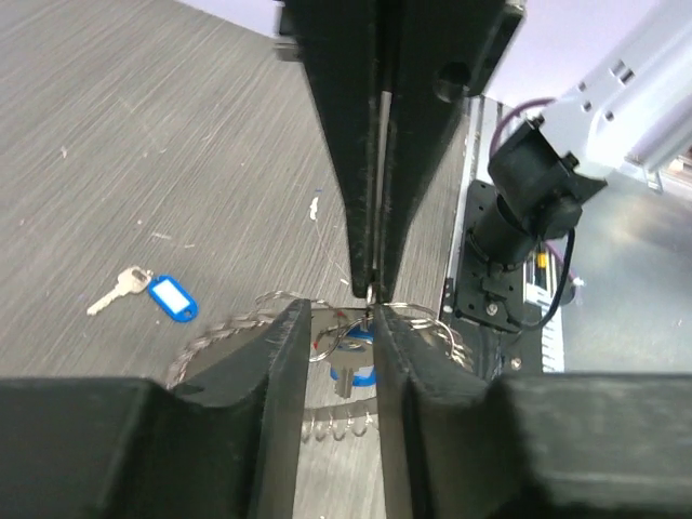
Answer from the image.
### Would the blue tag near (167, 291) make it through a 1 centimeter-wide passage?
no

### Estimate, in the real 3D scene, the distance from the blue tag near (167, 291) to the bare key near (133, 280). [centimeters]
Close to 3 centimeters.

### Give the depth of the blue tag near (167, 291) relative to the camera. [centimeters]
The depth is 35 centimeters.

